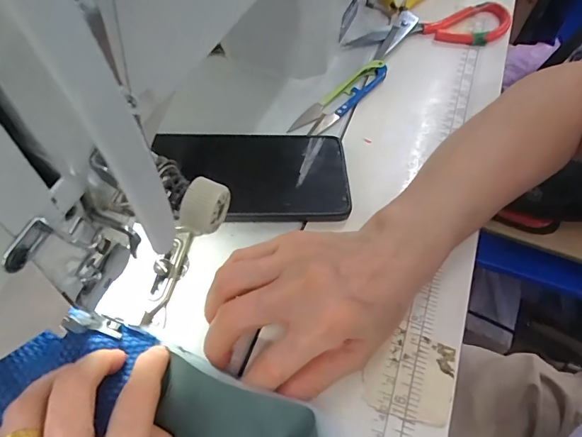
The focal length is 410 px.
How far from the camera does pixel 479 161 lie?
0.29 m

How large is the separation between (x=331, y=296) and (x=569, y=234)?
1.688 feet

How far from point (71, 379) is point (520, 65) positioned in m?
0.79

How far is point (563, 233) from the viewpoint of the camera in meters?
0.57

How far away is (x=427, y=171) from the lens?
0.29 meters

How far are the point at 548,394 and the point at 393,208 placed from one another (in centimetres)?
28.6

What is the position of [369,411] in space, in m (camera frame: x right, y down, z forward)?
(0.045, 0.111, 0.236)

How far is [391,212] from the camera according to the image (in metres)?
0.26

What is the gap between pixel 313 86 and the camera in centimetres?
37.8

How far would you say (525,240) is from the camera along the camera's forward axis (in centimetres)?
57.6

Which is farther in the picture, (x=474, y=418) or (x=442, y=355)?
(x=474, y=418)

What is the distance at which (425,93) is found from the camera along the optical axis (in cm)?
38.3

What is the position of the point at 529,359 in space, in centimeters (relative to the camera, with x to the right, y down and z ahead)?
(25.6, 15.0, 43.5)

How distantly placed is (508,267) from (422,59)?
33.8cm

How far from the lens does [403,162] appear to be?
33.7cm

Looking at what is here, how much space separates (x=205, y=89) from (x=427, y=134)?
21.3 centimetres

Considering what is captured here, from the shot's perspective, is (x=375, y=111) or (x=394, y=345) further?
(x=375, y=111)

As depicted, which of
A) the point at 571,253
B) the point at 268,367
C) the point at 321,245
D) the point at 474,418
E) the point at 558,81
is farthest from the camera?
the point at 571,253

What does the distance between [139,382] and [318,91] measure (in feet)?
0.93

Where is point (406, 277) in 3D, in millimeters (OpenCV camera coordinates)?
(68, 34, 239)

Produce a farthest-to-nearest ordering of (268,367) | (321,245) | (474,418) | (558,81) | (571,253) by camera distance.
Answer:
(571,253) > (474,418) > (558,81) > (321,245) > (268,367)

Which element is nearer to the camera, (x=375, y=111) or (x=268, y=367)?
(x=268, y=367)

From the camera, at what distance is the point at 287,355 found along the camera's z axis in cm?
20.9
